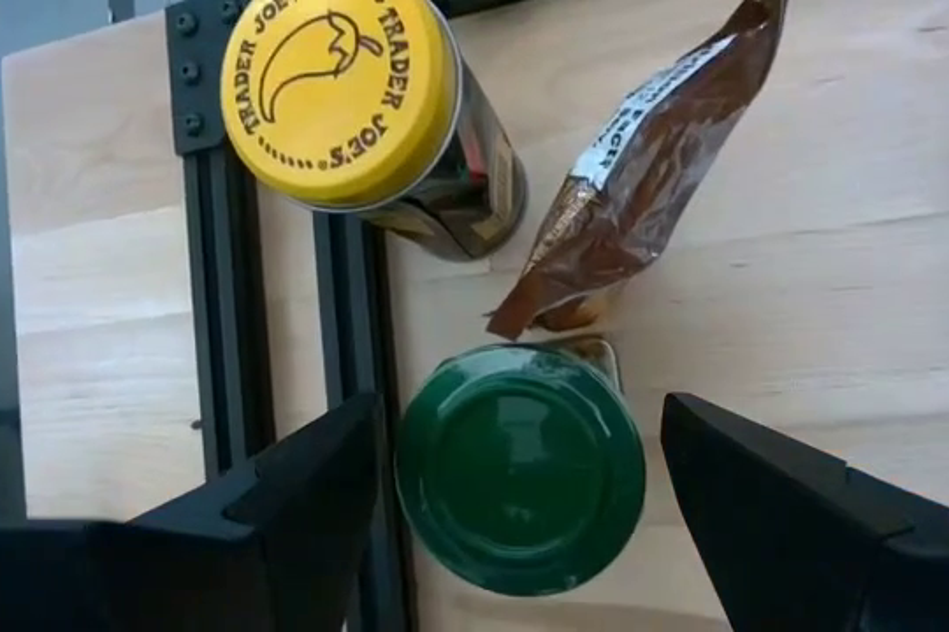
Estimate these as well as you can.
(1) Tell me if the green-capped jar @ [522, 466] would slide into a 10 centimetres opening without touching the sides. (yes/no)
Solution: yes
(2) What's the range from the camera to the brown packet @ [647, 167]? Use a full sentence.
Solution: From the viewpoint of this photo, the brown packet @ [647, 167] is 9.9 centimetres away.
(3) So how far away from us is the yellow-capped jar @ [343, 97] in this picture? Use a full sentence.
Solution: From the lens, the yellow-capped jar @ [343, 97] is about 10.8 centimetres away.
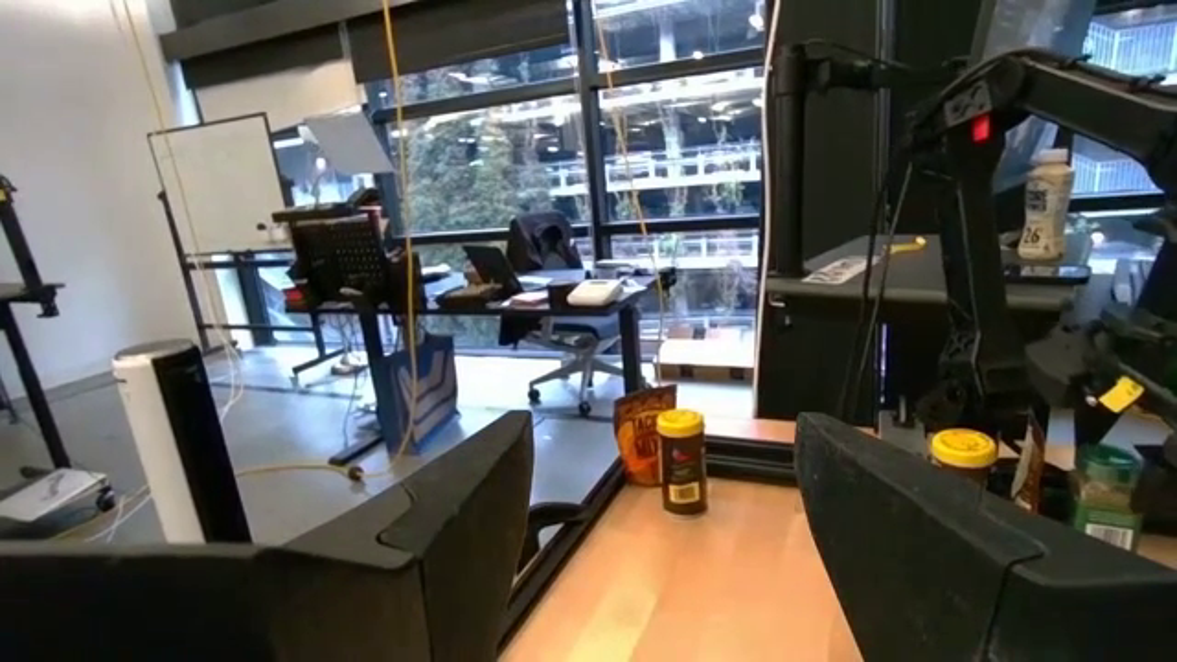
(4) Tell me if the yellow-capped jar @ [681, 462] would slide into a 10 centimetres opening without touching the sides. (yes/no)
Solution: yes
(5) What's the range from the camera to the yellow-capped jar @ [681, 462]? Use a full sentence.
Solution: From the viewpoint of this photo, the yellow-capped jar @ [681, 462] is 62.3 centimetres away.
